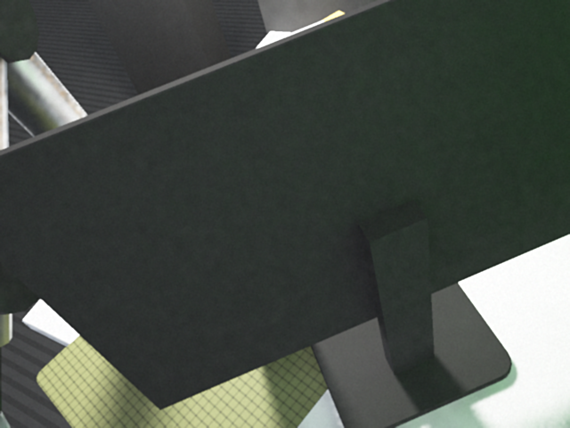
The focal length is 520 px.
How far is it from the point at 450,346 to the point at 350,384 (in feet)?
0.441

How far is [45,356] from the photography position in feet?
6.301

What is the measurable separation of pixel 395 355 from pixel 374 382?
59 mm

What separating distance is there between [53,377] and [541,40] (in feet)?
2.489

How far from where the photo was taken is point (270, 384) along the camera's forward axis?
2.243 ft

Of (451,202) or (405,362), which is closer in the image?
(451,202)

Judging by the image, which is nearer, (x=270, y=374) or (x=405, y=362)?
(x=405, y=362)

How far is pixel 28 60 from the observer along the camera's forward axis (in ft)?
1.883

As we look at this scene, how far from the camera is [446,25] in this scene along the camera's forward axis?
35.6 cm

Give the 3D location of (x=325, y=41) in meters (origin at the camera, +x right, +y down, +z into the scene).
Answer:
(0.026, -0.112, 0.335)

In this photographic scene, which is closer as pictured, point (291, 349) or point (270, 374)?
point (291, 349)

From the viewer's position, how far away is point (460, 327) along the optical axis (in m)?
0.663

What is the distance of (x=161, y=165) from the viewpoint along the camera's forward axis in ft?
1.180

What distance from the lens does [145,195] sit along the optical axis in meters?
0.373

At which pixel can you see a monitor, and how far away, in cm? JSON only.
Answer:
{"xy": [309, 205], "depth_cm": 43.2}

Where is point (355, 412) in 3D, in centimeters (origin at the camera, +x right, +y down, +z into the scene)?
(8.5, 23.9, 62.4)

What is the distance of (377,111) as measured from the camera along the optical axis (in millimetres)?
387

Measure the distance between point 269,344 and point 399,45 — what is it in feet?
1.113
